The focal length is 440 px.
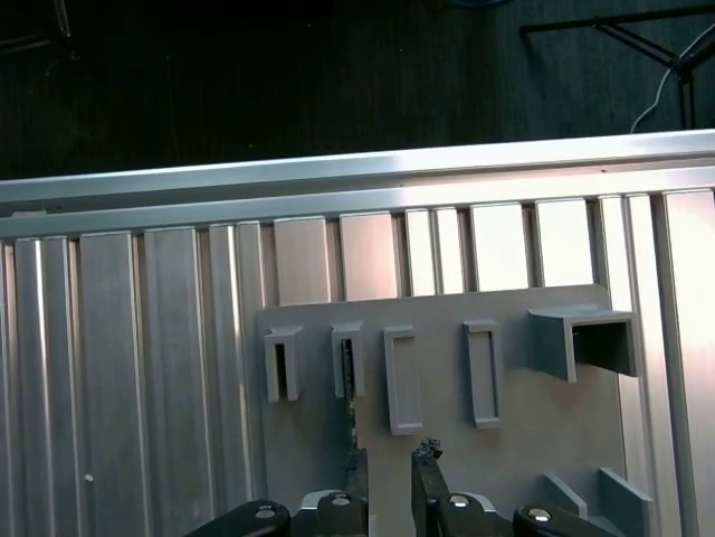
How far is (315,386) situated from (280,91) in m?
0.982

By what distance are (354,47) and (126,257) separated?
1001 mm

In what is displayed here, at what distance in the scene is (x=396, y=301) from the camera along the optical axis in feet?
0.850

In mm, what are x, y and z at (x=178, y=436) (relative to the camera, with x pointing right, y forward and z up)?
(-106, 263, -97)

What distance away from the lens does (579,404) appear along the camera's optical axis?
26.0cm

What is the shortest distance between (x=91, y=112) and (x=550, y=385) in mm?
1210

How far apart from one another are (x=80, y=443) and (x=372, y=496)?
0.177m

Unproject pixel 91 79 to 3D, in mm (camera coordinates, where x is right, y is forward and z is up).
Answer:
(-652, 1080, 479)

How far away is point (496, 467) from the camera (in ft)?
0.844

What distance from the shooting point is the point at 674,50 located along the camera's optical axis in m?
1.080

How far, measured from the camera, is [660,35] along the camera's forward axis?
3.550 ft

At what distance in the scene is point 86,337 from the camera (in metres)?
0.265

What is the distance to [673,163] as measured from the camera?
0.273m

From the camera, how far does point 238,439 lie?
0.263m

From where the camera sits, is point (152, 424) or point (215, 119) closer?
point (152, 424)

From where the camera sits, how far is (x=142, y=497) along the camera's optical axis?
0.859 ft

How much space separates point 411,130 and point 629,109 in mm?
541

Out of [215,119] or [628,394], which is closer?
[628,394]

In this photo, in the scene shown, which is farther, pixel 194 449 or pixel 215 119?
pixel 215 119

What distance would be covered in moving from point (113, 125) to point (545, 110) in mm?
1061

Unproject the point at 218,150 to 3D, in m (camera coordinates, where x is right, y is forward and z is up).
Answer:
(-0.332, 1.068, 0.299)
